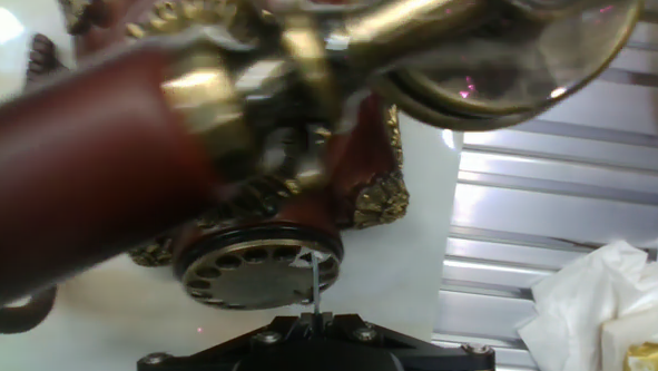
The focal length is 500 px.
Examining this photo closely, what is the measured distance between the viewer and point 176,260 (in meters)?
0.254

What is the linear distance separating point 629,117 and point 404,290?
19.2 cm

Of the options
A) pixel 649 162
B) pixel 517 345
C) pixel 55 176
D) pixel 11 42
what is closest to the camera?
pixel 55 176

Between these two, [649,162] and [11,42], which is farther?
[649,162]

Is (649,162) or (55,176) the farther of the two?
(649,162)

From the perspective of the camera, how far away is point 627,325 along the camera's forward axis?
1.119ft

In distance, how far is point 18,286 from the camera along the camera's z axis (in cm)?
8.7

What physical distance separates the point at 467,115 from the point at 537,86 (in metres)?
0.014

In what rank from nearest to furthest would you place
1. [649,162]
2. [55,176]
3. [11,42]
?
[55,176] < [11,42] < [649,162]

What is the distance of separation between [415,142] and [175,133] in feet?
0.902

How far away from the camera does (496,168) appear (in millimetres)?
345

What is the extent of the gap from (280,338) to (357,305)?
0.790 ft

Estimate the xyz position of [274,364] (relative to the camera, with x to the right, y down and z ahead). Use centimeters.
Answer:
(-1.1, 3.7, 10.4)

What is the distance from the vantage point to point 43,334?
0.364 m

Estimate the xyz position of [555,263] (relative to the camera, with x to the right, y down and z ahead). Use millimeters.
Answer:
(161, 56, 361)

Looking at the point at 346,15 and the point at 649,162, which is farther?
the point at 649,162

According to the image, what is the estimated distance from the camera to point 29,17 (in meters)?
0.318

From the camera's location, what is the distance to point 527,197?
1.149 ft

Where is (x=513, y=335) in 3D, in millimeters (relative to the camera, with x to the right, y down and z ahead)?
(136, 110, 373)

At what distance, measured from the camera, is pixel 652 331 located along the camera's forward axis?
1.084 feet

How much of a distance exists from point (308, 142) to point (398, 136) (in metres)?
0.223

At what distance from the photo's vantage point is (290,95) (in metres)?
0.080

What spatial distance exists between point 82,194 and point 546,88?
0.273 ft
